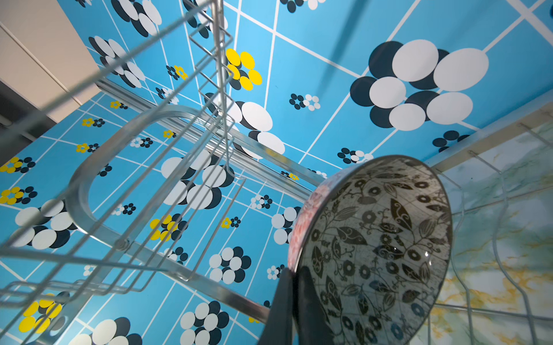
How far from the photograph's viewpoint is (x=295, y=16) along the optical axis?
29.1 centimetres

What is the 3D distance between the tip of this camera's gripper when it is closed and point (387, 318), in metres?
0.087

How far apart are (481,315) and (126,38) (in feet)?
2.632

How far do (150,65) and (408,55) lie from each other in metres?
0.622

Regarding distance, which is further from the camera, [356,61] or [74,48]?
[74,48]

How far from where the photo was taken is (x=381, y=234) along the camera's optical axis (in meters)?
0.151

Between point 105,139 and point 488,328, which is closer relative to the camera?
point 488,328

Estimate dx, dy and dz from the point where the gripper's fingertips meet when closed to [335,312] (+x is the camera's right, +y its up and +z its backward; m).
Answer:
(0.031, -0.037, -0.031)

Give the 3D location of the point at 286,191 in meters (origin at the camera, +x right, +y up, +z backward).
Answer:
(0.000, -0.075, -0.692)

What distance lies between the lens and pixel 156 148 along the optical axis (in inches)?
26.13

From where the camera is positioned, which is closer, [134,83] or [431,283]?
[431,283]

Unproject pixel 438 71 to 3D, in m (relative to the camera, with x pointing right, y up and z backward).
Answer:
(0.207, 0.126, -0.265)

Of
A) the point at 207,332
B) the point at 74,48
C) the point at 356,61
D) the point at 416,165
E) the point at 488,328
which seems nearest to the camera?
the point at 416,165

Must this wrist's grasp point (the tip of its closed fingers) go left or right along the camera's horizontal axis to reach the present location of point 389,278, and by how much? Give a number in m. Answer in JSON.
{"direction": "right", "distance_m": 0.074}

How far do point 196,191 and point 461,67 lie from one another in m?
0.685

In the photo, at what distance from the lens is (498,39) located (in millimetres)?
221

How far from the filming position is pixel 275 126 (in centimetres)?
49.7

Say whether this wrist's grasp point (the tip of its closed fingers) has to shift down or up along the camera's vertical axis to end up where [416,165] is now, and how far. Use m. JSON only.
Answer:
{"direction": "up", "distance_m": 0.053}

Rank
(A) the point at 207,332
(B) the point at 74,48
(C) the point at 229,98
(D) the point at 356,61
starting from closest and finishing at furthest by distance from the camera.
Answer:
(D) the point at 356,61
(C) the point at 229,98
(A) the point at 207,332
(B) the point at 74,48

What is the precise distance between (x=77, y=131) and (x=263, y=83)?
2.213 feet

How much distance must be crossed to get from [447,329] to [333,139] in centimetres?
33.2

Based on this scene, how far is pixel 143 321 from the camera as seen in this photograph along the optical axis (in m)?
0.494

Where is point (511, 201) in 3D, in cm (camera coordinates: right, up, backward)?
(23.0, -3.1, -19.7)

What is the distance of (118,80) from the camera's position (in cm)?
66.4

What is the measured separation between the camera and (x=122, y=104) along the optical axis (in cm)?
69.5

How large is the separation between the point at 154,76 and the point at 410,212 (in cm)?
69.7

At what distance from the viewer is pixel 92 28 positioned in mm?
518
